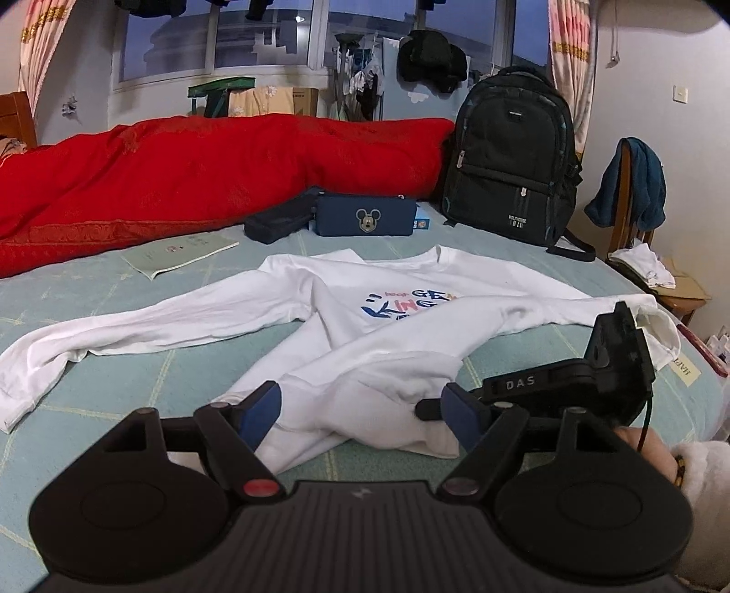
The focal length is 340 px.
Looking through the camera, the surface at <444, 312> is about 13 inches away.
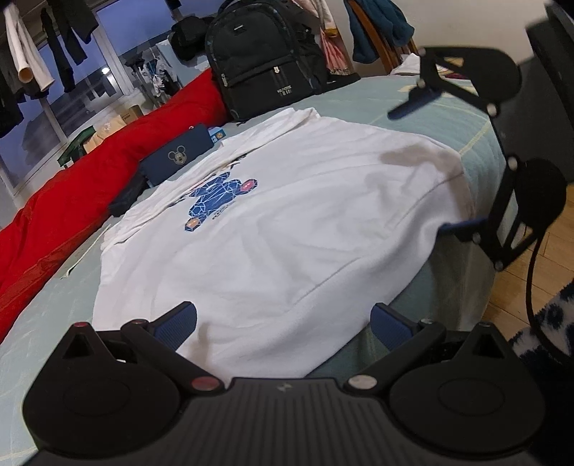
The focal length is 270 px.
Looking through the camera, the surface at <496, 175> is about 9 inches away.
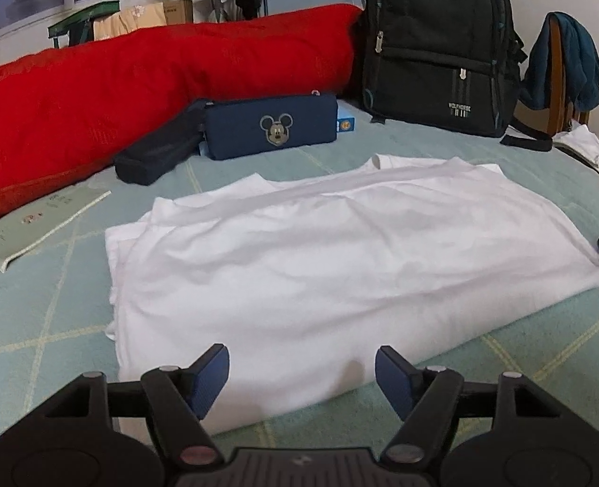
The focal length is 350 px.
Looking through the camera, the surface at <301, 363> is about 8 inches away.
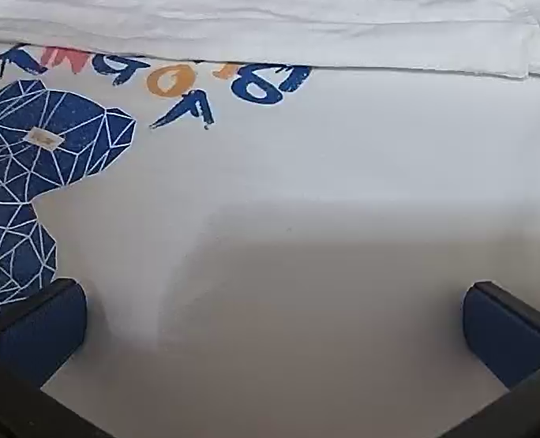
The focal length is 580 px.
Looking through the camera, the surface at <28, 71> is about 8 inches away.
